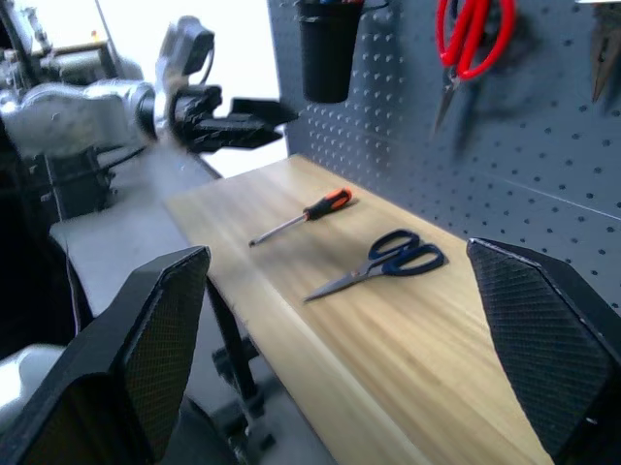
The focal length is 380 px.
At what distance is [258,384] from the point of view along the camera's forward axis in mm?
1039

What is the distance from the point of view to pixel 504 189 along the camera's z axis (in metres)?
0.408

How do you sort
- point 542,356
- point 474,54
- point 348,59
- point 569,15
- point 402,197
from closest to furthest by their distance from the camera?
point 542,356
point 569,15
point 474,54
point 348,59
point 402,197

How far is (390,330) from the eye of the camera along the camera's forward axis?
38.3cm

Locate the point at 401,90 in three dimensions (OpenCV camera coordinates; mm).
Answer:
(120, -180, 482)

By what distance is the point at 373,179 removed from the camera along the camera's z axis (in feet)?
2.021

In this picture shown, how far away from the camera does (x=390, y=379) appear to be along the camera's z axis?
336 mm

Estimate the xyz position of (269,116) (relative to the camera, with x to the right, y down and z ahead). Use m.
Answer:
(-0.039, -0.123, 0.406)

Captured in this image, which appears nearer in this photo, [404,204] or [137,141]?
[137,141]

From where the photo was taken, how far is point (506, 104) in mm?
366

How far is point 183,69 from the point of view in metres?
0.352

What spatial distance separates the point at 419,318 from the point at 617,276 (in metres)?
0.180

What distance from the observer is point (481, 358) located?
33.9 centimetres

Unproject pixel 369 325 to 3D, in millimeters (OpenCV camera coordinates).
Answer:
(65, 96, 393)

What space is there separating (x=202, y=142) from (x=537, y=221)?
1.145 feet

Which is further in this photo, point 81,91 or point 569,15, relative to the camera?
point 81,91

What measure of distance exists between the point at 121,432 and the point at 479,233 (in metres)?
0.468

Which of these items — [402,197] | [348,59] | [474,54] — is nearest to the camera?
[474,54]

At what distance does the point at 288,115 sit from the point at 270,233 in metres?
0.201

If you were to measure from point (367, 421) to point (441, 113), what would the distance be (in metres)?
0.326

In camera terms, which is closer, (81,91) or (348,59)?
(81,91)

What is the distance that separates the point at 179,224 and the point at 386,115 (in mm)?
371

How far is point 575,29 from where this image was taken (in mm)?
294
